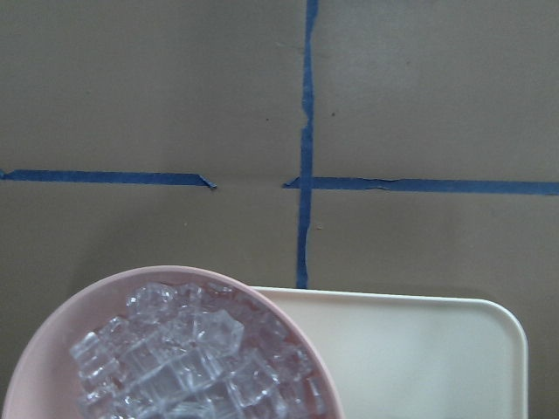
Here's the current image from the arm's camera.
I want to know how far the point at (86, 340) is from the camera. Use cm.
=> 27.0 centimetres.
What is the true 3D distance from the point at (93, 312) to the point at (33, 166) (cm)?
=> 17.3 centimetres.
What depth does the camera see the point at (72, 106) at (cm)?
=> 36.0 centimetres.
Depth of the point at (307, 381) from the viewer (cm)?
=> 25.5 centimetres.
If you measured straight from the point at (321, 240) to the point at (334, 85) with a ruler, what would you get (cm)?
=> 13.0 centimetres.
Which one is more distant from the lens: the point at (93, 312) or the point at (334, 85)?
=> The point at (334, 85).
